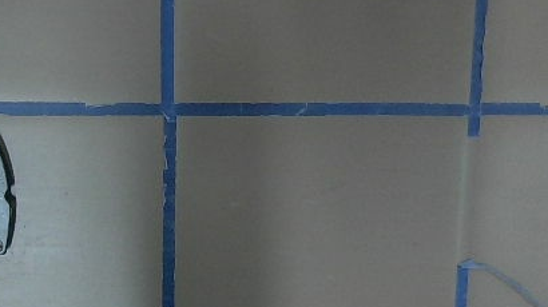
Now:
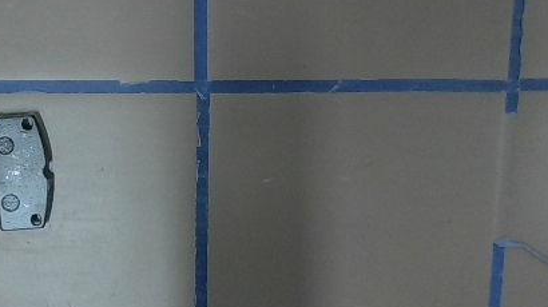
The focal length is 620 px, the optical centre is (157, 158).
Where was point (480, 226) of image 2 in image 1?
[444, 248]
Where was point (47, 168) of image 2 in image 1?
[9, 193]
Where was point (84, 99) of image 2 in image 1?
[48, 121]
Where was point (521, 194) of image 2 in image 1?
[484, 216]
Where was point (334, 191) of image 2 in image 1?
[302, 214]
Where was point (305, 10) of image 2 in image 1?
[272, 33]
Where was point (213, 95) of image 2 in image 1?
[180, 118]
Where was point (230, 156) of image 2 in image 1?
[197, 180]
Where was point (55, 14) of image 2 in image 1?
[18, 34]
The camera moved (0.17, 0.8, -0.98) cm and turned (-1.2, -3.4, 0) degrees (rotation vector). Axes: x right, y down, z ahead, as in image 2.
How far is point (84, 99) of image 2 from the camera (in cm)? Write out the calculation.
Match in image 1: (48, 121)
Lens distortion: small
Without the rotation = (48, 121) rotated by (1.2, 3.4, 0) degrees = (85, 108)
Parallax in y = 108 - 99 = 9 px, too small to triangulate
Depth by eye: about 47.9 cm
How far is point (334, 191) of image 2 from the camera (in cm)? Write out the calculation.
Match in image 1: (302, 214)
Lens distortion: small
Without the rotation = (302, 214) rotated by (1.2, 3.4, 0) degrees = (341, 202)
Parallax in y = 202 - 191 = 11 px
Pixels from centre = 202 - 158 = 44 px
Depth = (focal length * move down - pixels from centre * move ahead) / parallax = (620 * 0.8 - 44 * (-0.98)) / 11 = (496 - (-43.12)) / 11 = 539.12 / 11 = 49.0 cm
